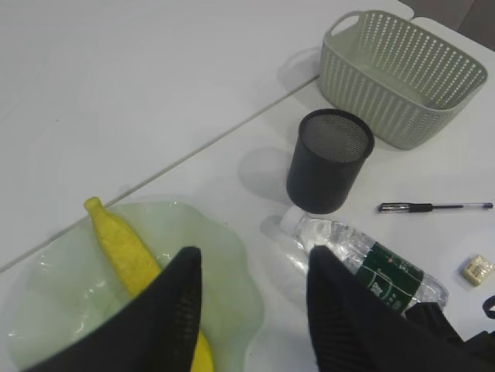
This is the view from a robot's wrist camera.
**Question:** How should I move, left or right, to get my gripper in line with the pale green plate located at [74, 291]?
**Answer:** left

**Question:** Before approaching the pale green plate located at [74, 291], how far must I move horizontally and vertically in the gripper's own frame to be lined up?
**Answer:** Go 17.4cm left and 17.0cm down.

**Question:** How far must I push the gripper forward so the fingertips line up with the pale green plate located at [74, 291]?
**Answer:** Around 20.8cm forward.

